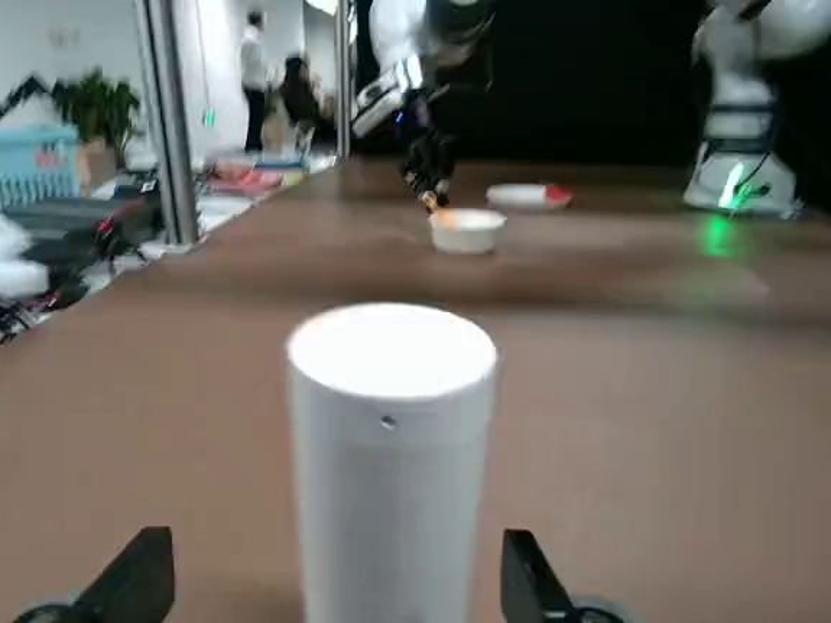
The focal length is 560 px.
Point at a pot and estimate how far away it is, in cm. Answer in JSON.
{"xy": [390, 479], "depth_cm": 16.3}
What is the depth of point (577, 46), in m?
1.67
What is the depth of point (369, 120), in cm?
93.1
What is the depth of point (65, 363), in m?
0.54
